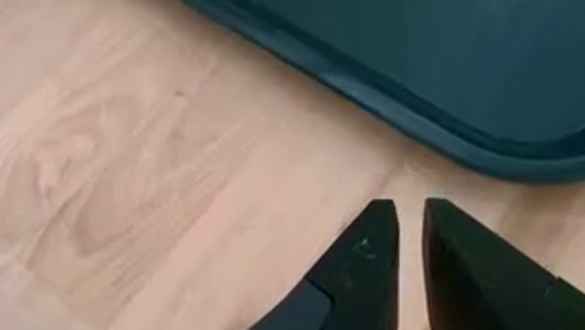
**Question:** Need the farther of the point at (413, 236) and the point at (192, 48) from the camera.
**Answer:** The point at (192, 48).

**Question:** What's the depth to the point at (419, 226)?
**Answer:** Approximately 24 centimetres.

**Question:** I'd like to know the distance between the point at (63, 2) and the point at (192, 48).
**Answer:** Approximately 7 centimetres.

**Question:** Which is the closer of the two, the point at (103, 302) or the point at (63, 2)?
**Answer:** The point at (103, 302).

